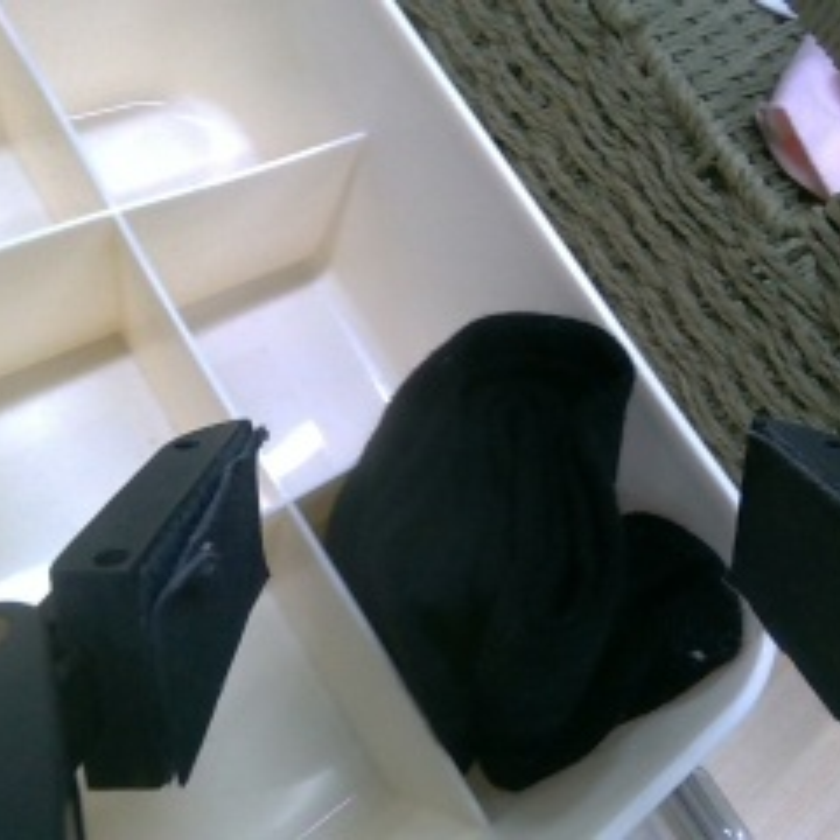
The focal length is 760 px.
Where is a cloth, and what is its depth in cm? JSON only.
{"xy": [547, 603], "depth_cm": 11.2}
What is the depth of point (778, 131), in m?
0.271
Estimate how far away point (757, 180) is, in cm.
17.4
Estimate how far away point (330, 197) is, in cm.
18.1
